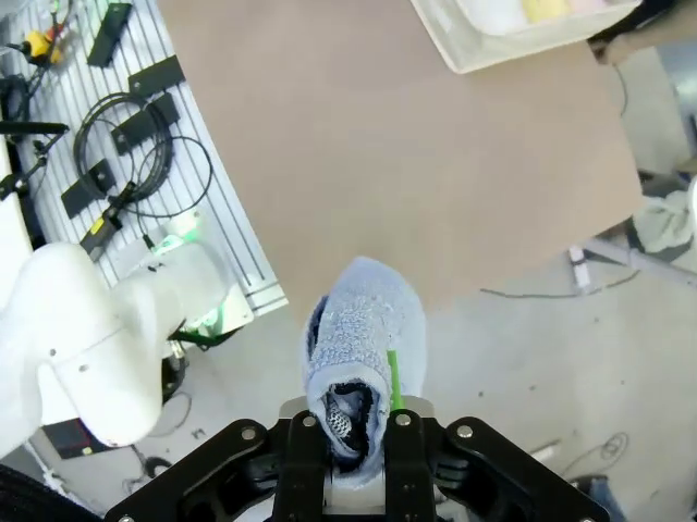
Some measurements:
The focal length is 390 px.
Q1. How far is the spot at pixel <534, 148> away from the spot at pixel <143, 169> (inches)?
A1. 27.0 in

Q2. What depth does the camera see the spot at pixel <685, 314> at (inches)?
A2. 58.7 in

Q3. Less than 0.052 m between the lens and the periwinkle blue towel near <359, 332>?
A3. nope

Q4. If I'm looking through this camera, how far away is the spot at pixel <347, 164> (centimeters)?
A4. 53.1 cm

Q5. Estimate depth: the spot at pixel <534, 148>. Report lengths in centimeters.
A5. 51.3 cm

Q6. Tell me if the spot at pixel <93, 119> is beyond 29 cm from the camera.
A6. yep

